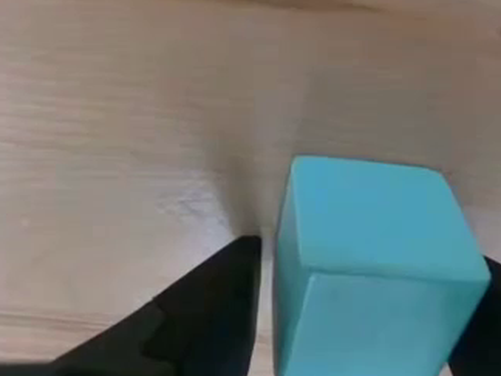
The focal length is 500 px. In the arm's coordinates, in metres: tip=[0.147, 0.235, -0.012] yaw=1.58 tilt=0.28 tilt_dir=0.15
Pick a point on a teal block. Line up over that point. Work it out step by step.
Teal block: pixel (373, 263)
Going straight down, the gripper lands at: (349, 251)
Error right in the image ≈ -0.002 m
Error up in the image ≈ 0.024 m (as if seen from straight overhead; perspective puts the point's pixel below the landing spot)
Image right, in the arm's axes = (cos(yaw), sin(yaw)) = (cos(1.58), sin(1.58)) = (-0.009, 1.000)
Image up, in the arm's axes = (-sin(yaw), cos(yaw)) = (-1.000, -0.009)
Move = error right × image right + error up × image up = -0.002 × (-0.009, 1.000) + 0.024 × (-1.000, -0.009) = (-0.024, -0.002) m
Target = tip + move = (0.147, 0.235) + (-0.024, -0.002) = (0.123, 0.233) m
Length of the move = √((-0.024)² + (-0.002)²) = 0.024 m
Lined up to begin with (within 0.02 m)? 0.024 ≥ 0.02, so no
